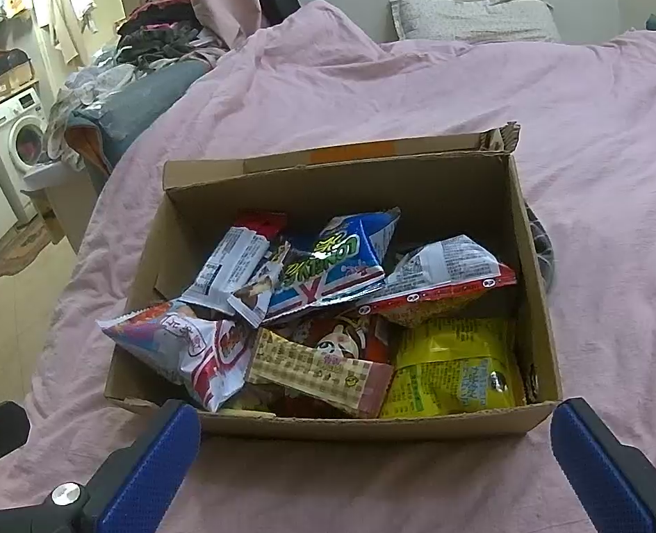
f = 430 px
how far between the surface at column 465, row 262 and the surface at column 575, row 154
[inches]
roughly 16.0 inches
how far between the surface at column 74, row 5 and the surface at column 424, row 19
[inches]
roughly 100.2 inches
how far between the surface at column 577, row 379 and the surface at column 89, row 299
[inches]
roughly 20.6 inches
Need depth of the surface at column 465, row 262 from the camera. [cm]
roughly 26.2 centimeters
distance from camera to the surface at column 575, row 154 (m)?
roughly 0.526 meters
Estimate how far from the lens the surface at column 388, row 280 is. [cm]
roughly 27.6 centimeters
